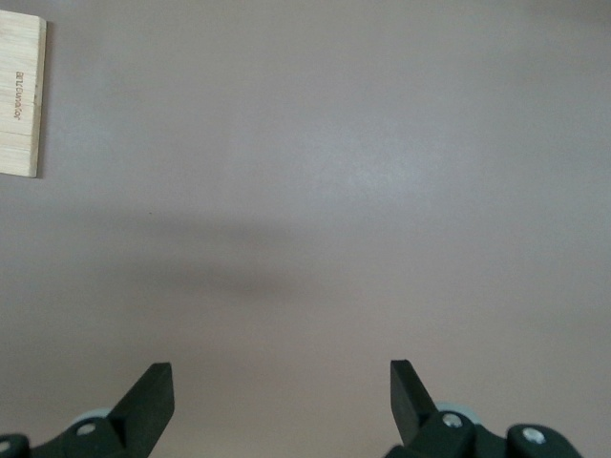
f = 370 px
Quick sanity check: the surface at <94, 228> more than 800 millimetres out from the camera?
Nope
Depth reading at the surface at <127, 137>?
Depth: 579 millimetres.
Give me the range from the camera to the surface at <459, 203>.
Its depth is about 590 millimetres.
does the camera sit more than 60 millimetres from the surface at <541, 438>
Yep
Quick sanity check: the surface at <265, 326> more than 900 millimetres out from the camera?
Nope
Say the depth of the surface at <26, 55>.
Estimated at 546 millimetres.
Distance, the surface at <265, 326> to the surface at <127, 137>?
My estimate is 375 millimetres.
